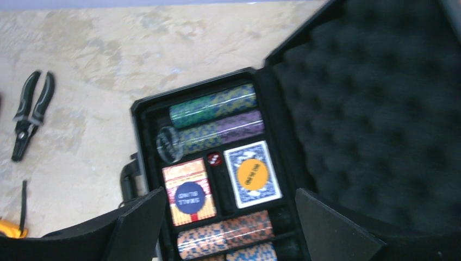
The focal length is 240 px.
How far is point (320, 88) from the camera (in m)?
0.301
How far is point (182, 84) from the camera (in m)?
0.431
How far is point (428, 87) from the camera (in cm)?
20.9
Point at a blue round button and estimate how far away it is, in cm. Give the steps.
Position in the image: (189, 196)
Edge pixels: (189, 181), (189, 213)
Size in the image = 213 − 181 = 32 px
True size ≈ 4.8 cm
Distance = focal length × true size / size in the image = 240 × 4.8 / 32 = 36.0 cm
